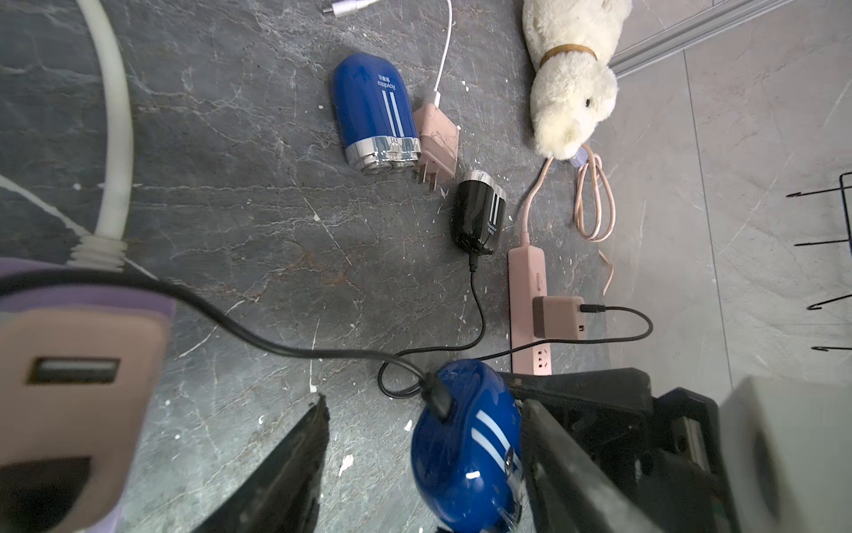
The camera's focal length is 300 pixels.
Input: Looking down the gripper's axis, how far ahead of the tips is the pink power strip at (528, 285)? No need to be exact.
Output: Still 22 cm.
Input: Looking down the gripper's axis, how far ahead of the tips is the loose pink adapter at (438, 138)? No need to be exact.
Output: Still 19 cm.
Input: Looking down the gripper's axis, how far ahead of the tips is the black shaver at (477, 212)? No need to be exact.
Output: Still 19 cm.
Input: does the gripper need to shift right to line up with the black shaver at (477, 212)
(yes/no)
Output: yes
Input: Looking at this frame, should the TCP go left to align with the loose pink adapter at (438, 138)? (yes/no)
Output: no
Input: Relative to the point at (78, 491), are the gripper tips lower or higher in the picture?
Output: In the picture, the gripper tips appear higher than the point at (78, 491).
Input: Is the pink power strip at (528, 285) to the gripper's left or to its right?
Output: right
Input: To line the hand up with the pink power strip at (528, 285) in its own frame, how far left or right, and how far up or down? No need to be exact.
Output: Move the gripper 11 cm right and 9 cm down.
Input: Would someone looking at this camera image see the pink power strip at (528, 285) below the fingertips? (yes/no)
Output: No.
